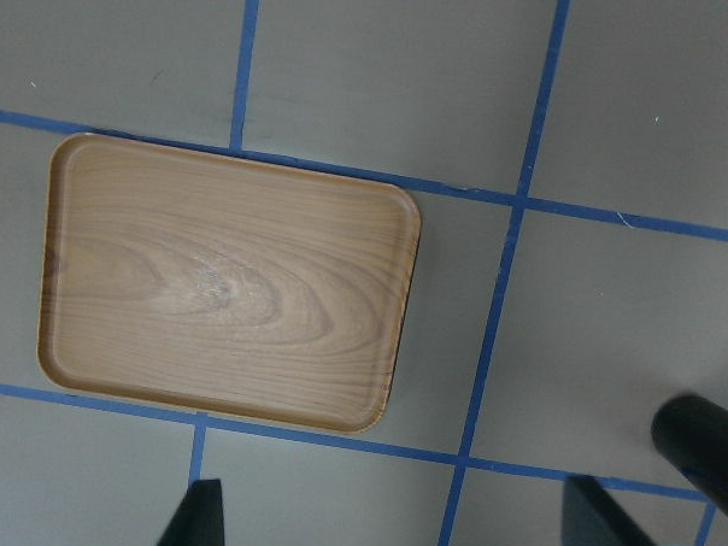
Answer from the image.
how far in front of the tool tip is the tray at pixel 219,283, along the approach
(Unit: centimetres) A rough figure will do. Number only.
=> 33
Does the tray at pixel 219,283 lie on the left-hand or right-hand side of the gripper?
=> left
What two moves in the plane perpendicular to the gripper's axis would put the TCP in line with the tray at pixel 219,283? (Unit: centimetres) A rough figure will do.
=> left: 12 and up: 3
